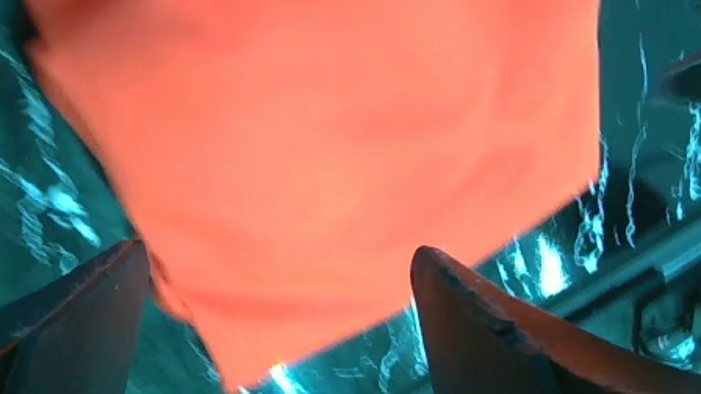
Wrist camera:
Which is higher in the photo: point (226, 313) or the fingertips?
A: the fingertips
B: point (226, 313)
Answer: A
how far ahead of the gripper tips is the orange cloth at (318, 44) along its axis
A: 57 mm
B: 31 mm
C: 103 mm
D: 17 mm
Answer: C
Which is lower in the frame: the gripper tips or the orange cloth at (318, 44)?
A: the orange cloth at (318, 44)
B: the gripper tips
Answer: B
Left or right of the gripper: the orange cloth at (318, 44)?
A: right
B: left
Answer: A
